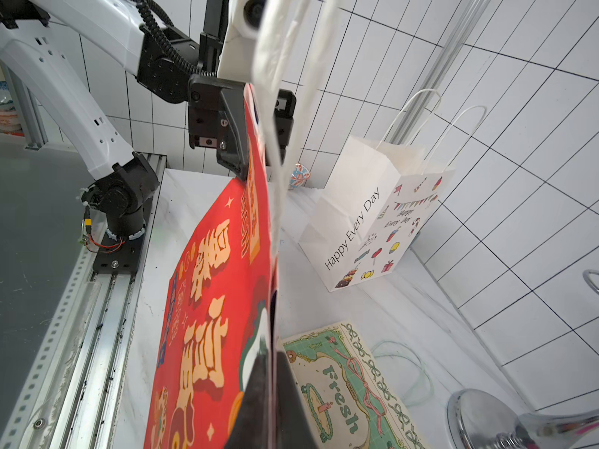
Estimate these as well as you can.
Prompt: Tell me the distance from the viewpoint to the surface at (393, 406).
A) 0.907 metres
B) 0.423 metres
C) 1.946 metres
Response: B

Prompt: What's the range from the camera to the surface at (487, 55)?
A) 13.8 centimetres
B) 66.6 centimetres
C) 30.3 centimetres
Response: B

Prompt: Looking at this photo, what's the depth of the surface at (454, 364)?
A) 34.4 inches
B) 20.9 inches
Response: B

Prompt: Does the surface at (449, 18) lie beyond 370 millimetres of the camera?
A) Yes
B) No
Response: A

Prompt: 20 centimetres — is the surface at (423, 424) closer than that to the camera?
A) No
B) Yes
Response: A

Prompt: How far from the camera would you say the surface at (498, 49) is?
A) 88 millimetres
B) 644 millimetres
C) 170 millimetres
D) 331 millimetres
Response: B

